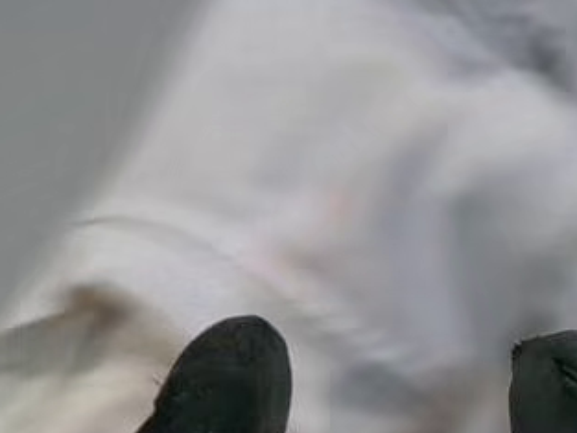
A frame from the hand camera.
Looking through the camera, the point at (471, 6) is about 26cm away.
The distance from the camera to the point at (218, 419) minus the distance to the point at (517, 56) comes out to -21cm.
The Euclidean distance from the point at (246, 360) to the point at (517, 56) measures 22cm.
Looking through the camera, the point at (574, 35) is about 26cm away.
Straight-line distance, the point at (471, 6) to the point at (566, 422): 21cm.
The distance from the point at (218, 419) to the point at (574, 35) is 23cm.
